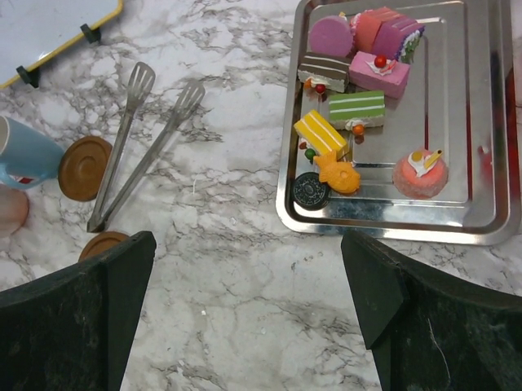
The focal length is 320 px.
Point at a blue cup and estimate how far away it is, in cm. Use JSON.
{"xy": [29, 155], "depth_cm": 47.5}
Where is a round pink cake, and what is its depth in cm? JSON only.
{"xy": [422, 187], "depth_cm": 33.9}
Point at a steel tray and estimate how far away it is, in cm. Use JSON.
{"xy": [450, 110], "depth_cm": 37.4}
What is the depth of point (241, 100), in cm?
46.3
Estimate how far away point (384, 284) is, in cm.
10.1
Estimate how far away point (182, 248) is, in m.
0.439
